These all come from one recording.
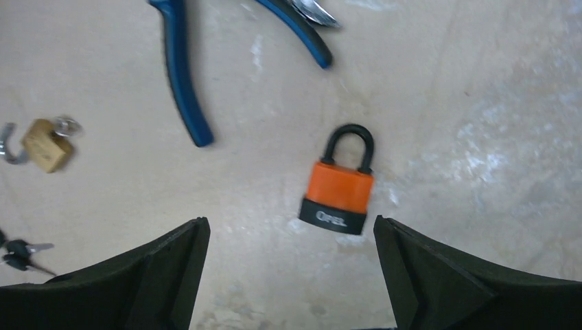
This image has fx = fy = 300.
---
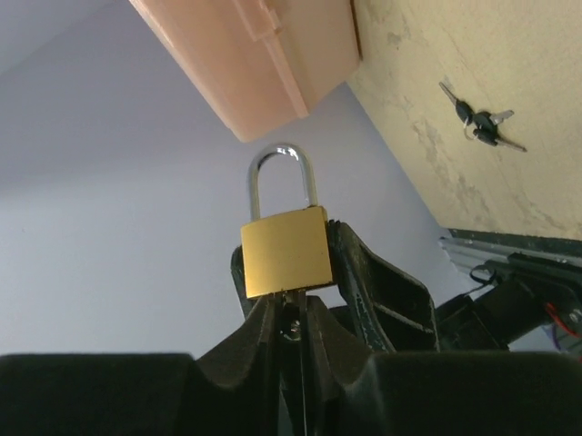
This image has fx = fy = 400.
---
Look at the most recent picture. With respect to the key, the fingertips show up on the left side of the frame.
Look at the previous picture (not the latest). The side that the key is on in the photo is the left.
